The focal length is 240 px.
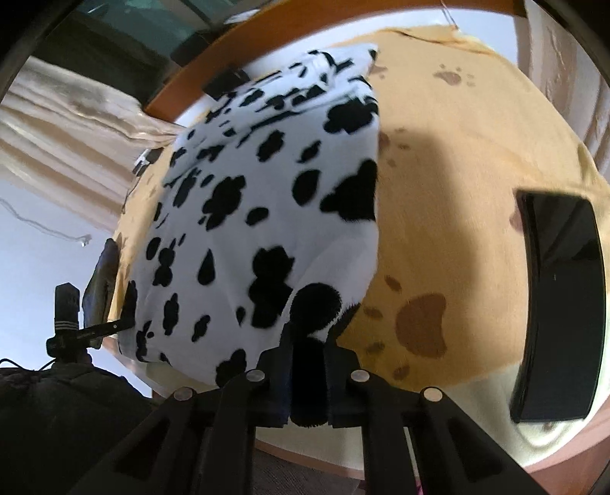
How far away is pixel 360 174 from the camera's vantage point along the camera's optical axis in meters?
0.188

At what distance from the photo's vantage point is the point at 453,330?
0.123 metres

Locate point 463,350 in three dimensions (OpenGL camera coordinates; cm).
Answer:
(10.1, -6.3, -11.4)

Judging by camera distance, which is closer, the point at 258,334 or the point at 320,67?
the point at 258,334

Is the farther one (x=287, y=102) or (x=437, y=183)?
(x=287, y=102)

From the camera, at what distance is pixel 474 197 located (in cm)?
14.6

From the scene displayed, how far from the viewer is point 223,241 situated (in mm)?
254

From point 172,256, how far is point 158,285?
0.049 meters

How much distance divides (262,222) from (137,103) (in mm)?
718

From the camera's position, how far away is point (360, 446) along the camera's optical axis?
120mm

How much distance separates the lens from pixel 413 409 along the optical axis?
58 mm

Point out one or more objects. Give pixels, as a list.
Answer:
- black tablet [558, 298]

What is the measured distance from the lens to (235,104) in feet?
1.228

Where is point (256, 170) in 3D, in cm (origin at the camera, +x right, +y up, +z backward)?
(-6.0, 9.6, -27.7)

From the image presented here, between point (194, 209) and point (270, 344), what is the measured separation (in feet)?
0.810

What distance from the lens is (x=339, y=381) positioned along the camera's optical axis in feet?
0.238

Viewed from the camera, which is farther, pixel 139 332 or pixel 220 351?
pixel 139 332

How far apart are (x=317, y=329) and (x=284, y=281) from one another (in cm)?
8.6
